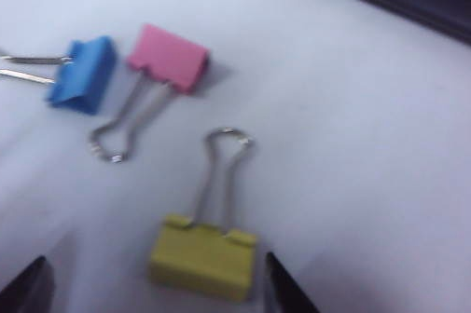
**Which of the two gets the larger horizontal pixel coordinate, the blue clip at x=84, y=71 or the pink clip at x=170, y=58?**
the pink clip

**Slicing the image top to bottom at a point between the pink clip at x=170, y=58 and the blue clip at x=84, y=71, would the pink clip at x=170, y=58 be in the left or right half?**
right

